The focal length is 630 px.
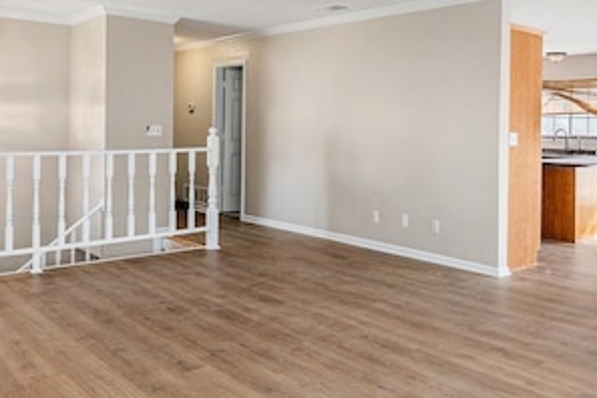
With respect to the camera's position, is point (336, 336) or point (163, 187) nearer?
point (336, 336)

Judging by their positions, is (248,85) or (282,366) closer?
(282,366)

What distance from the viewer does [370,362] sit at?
3.49 metres

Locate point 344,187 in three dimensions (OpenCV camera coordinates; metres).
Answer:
(0.52, -0.13, 6.80)

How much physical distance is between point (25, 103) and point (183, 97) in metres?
2.81

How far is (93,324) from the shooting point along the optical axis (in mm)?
4275

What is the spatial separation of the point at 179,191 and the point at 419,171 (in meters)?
5.25

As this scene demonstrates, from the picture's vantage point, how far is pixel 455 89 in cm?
552

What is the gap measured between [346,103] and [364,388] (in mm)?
4043

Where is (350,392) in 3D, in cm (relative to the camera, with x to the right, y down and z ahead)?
(27, 92, 312)

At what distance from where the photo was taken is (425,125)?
19.2 ft

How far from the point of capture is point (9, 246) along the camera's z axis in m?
5.65

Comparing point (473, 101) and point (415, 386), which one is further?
point (473, 101)

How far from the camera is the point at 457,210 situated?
562 cm

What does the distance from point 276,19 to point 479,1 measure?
8.45 feet

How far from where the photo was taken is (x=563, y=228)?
686 cm

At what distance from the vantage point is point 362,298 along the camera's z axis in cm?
472

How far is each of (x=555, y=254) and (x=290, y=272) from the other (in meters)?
2.73

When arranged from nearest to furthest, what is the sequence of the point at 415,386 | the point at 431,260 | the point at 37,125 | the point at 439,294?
the point at 415,386 < the point at 439,294 < the point at 431,260 < the point at 37,125

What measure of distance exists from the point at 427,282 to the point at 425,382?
6.66 ft

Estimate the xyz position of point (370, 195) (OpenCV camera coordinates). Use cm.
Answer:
(77, -4, 649)

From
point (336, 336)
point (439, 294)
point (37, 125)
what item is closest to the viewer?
point (336, 336)

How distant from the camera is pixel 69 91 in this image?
769 cm
